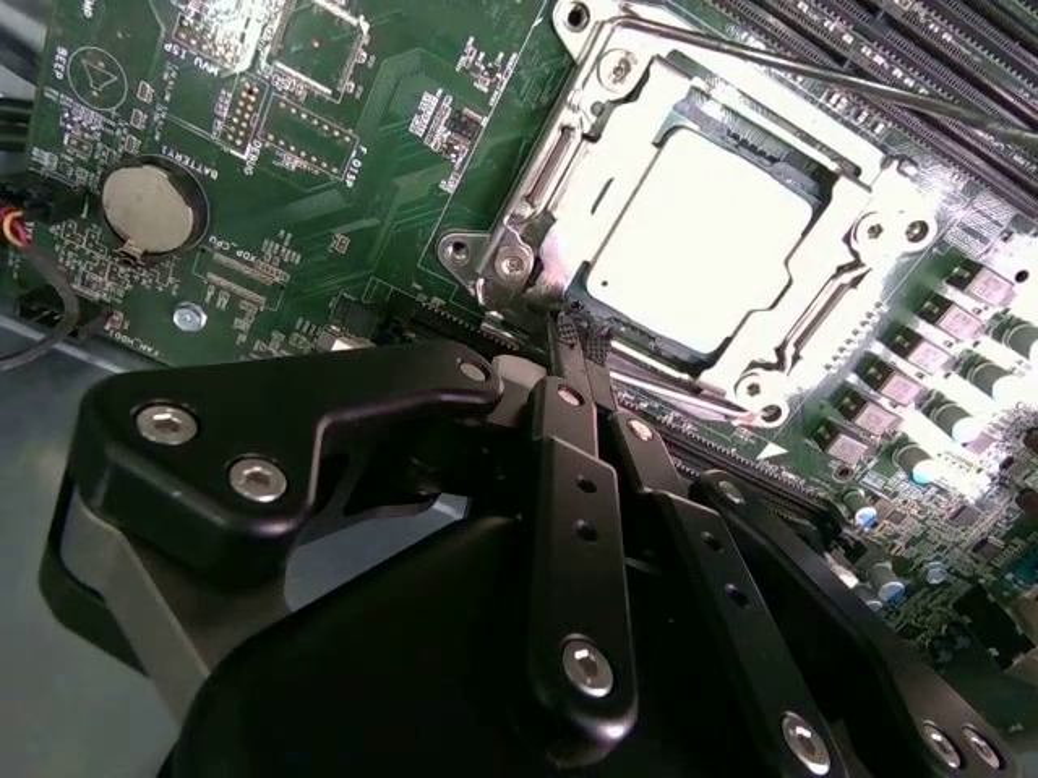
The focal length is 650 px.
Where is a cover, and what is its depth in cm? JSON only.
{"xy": [536, 180], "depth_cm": 14.1}
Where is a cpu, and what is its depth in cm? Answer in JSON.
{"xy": [706, 219], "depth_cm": 14.3}
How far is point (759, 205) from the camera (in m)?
0.142
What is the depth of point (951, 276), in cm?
15.7
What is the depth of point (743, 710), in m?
0.068
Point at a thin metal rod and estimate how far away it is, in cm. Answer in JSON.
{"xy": [847, 81], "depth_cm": 13.4}
